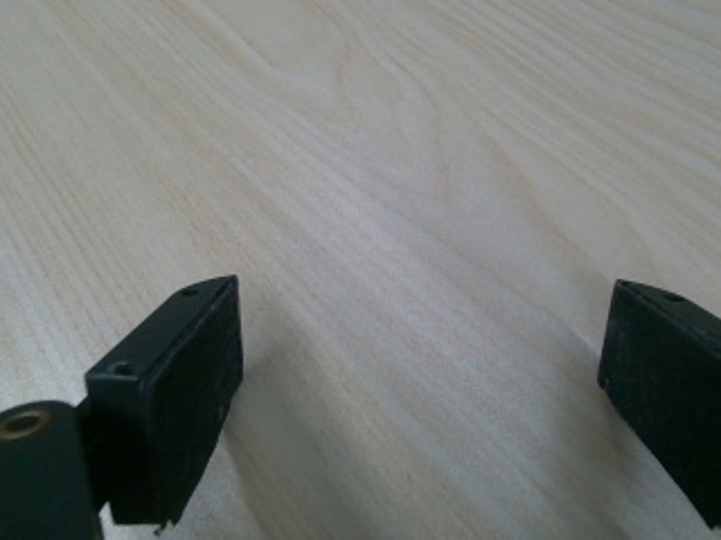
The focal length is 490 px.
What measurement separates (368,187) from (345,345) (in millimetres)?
44

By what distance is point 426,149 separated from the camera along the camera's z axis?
0.448ft

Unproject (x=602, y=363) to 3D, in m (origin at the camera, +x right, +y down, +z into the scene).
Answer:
(0.050, 0.019, 0.099)

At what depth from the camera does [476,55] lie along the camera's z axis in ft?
0.510

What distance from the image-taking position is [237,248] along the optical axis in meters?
0.123

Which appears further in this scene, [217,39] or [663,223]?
[217,39]

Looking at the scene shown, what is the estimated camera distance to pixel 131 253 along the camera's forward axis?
0.123m

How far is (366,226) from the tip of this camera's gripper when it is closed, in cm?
2.4

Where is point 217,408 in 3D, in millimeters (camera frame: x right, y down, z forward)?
(-23, 22, 79)

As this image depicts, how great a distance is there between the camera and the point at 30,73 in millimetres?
156

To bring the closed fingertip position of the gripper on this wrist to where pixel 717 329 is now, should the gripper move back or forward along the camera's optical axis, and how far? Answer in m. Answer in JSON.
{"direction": "back", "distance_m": 0.042}

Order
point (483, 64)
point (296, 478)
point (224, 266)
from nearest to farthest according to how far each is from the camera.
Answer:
point (296, 478) < point (224, 266) < point (483, 64)

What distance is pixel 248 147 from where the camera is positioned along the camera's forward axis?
0.139 m

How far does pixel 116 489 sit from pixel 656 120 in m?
0.158

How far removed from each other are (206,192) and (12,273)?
5.0cm

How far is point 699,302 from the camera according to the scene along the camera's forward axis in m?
0.112

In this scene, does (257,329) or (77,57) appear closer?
(257,329)

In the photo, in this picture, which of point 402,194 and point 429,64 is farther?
point 429,64

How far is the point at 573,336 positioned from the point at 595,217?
0.035m

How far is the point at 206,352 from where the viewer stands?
0.244ft

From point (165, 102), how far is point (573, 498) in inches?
5.83

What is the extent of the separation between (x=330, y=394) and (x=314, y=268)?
1.22 inches

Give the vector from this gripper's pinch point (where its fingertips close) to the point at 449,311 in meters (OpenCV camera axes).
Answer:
(0.009, 0.003, 0.001)

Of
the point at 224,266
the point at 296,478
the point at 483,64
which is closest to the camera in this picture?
the point at 296,478

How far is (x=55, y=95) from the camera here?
151 millimetres

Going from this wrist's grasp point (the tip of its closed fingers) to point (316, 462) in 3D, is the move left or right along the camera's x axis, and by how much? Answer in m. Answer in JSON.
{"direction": "left", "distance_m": 0.021}

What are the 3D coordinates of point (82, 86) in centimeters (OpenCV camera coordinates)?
(-8.6, -5.7, 15.3)
